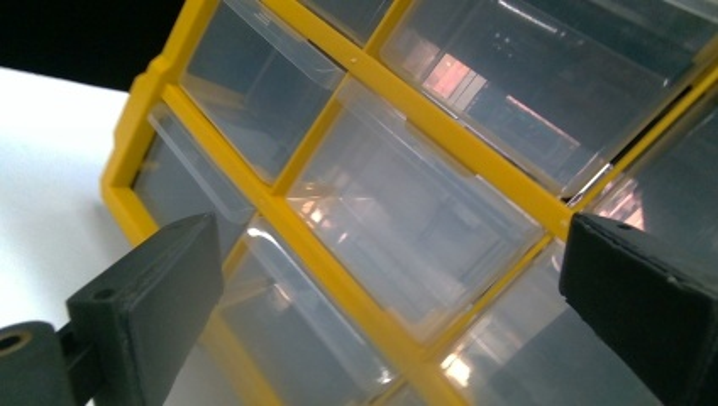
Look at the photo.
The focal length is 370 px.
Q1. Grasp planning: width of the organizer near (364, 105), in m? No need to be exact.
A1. 0.08 metres

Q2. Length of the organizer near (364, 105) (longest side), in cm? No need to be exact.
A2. 11 centimetres

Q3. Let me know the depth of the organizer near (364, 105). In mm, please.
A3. 185 millimetres

